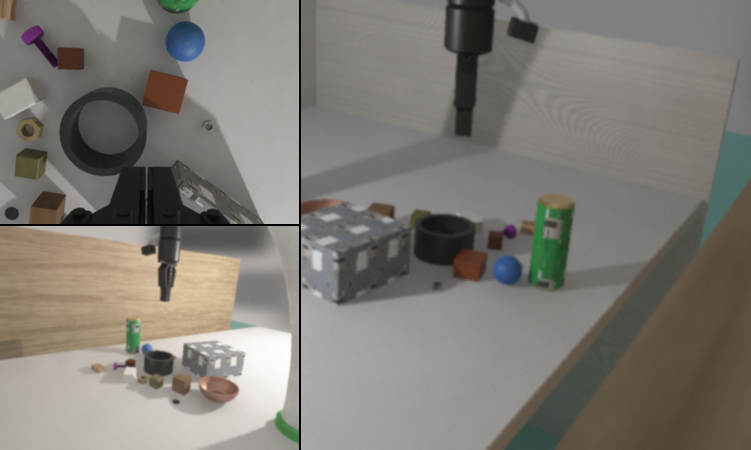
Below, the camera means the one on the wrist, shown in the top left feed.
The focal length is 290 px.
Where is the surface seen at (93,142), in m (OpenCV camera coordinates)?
(-0.070, 0.038, 0.356)

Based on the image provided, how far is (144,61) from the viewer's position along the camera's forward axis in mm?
337

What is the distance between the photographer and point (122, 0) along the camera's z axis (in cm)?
32.4

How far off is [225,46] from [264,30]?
0.151 feet

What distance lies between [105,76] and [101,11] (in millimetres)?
74

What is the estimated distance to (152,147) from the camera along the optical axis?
357 mm

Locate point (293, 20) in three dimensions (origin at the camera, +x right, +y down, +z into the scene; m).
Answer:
(0.164, -0.104, 0.327)

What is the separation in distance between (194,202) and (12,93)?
0.230 metres

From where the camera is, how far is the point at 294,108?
13.64 inches

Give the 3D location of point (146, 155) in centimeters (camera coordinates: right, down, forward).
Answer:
(-0.4, 5.5, 35.9)

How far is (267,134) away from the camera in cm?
35.3

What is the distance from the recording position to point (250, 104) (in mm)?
346

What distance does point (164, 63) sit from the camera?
337 mm

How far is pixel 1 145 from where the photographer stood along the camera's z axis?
0.358m

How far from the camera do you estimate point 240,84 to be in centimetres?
34.1
